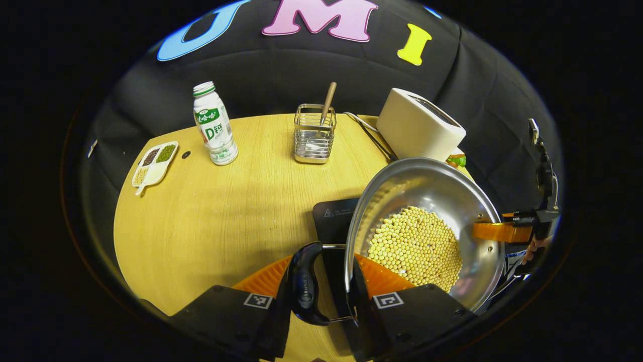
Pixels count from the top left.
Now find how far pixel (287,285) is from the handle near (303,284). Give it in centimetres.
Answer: About 1.1 cm.
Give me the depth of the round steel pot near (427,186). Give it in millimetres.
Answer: The depth is 206 mm.
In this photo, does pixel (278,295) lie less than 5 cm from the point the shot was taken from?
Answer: nope
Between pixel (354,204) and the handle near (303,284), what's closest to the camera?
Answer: The handle near (303,284) is closest.
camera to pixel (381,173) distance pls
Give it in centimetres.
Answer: 15.9 cm, roughly.
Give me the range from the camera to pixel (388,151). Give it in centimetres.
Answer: It's 38.8 cm away.
